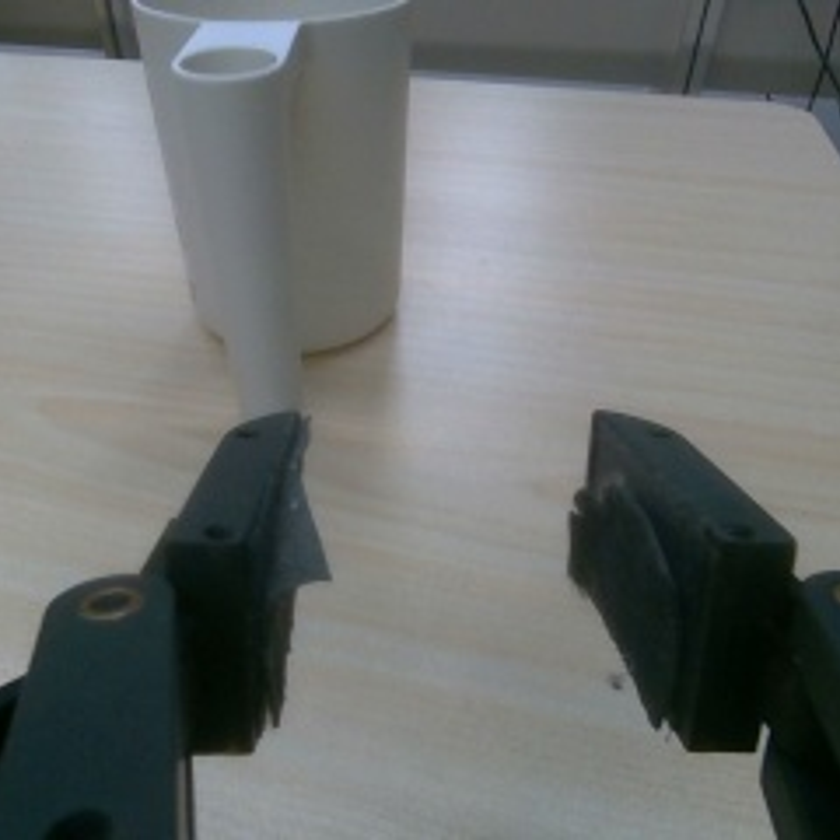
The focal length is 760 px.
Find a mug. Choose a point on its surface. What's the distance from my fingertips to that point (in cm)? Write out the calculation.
Where the fingertips would meet: at (437, 464), depth ≈ 11.2 cm
Mug: at (278, 75), depth ≈ 15.2 cm
Forward = object depth − fingertip depth = 15.2 − 11.2 = 4.0 cm
Right of the fingertips ≈ -2.9 cm
Down from the fingertips ≈ -7.6 cm
Straight-line distance = √(forward² + right² + down²) = √(4.0² + (-2.9)² + (-7.6)²) = 9.1 cm
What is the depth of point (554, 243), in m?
0.288
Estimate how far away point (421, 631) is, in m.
0.165
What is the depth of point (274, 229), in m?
0.171
